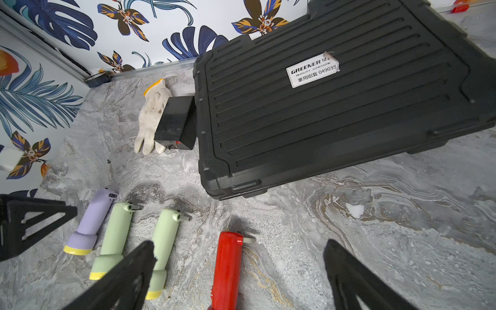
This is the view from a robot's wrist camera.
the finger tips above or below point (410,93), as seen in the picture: below
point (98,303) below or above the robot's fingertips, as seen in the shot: below
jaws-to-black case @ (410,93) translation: 19.3cm right, 5.6cm up, 14.3cm forward
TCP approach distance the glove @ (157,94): 39.5cm
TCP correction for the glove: 21.6cm left, 1.3cm up
